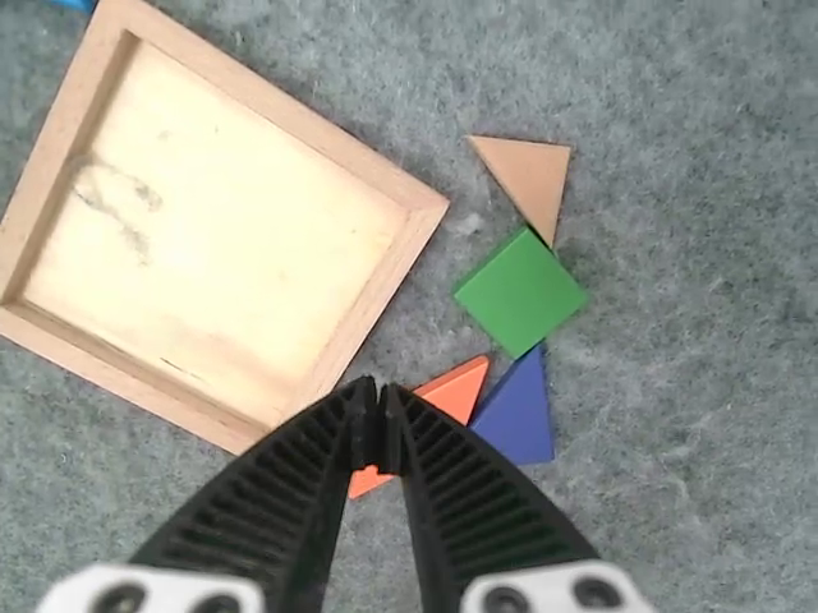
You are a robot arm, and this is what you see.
Tell me the distance between the square wooden tray @ [208, 245] and the purple triangle @ [513, 420]. Report lengths in cm. Answer: 13.3 cm
Tell me if the green square would slide into a 7 cm opening without touching the sides. Yes or no? Answer: yes
Compute the depth of the red triangle @ [453, 392] in camera coordinates. Report lengths in cm. Answer: 22.3 cm
